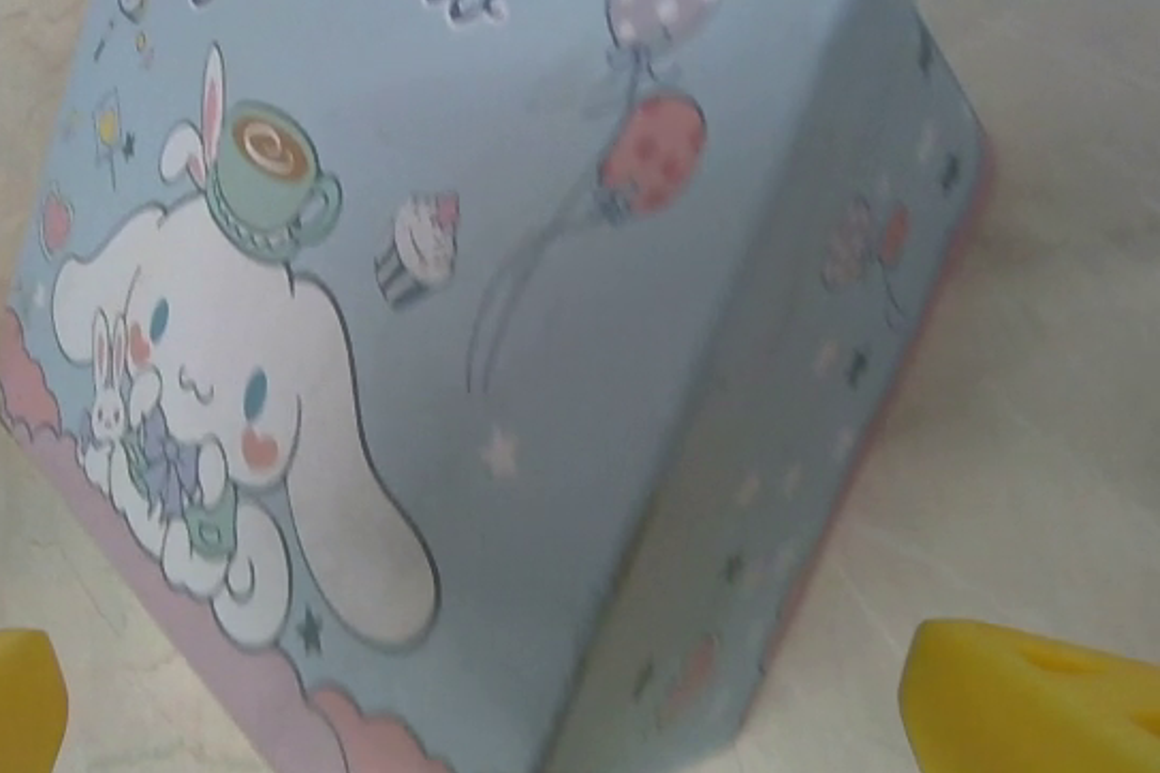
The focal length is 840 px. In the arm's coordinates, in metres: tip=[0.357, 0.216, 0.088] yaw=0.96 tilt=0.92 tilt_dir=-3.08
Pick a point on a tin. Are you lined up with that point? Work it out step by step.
Tin: at (648, 372)
Going straight down, the gripper lands at: (487, 668)
Offset right in the image ≈ 0.022 m
Offset up in the image ≈ 0.031 m
Image right, in the arm's axes = (cos(yaw), sin(yaw)) = (cos(0.96), sin(0.96)) = (0.574, 0.819)
Image up, in the arm's axes = (-sin(yaw), cos(yaw)) = (-0.819, 0.574)
Move = offset right × image right + offset up × image up = 0.022 × (0.574, 0.819) + 0.031 × (-0.819, 0.574) = (-0.013, 0.036) m
Target = tip + move = (0.357, 0.216) + (-0.013, 0.036) = (0.344, 0.252) m
Length of the move = √((-0.013)² + 0.036²) = 0.038 m
Lined up (within 0.02 m)? 0.038 ≥ 0.02, so no
